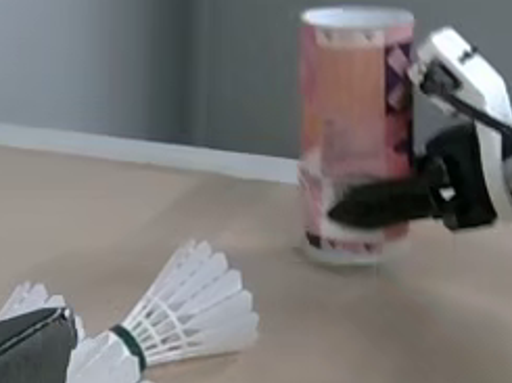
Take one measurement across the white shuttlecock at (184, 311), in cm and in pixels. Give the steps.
Physical span: about 4.7 cm
Opposite edges: (155, 278), (220, 352)
Span in pixels = sqrt((220 - 155)^2 + (352 - 278)^2) = 98 px
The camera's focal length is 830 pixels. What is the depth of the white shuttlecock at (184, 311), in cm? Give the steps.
Distance from the camera = focal length * physical span / span in pixels = 830 * 4.7 / 98 = 39.8 cm
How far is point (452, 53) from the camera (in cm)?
46.7
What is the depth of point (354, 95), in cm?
48.4
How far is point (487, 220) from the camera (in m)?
0.469
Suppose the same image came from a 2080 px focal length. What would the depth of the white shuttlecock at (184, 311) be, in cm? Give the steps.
Distance from the camera = focal length * physical span / span in pixels = 2080 * 4.7 / 98 = 99.8 cm
